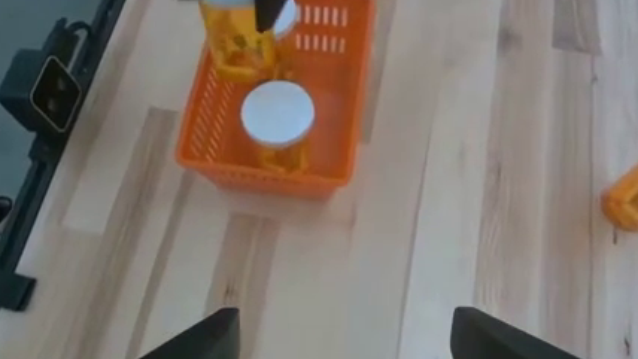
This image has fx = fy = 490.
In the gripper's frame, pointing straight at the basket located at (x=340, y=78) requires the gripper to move up.
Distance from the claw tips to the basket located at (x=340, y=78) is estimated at 31.3 centimetres.
